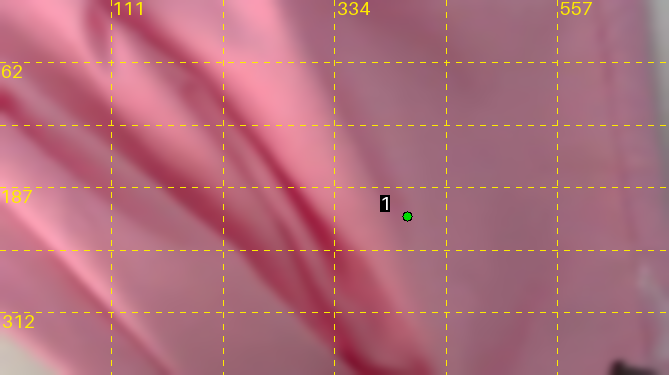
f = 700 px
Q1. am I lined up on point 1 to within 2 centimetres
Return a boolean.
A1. False

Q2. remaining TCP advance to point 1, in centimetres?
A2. 8.4 centimetres.

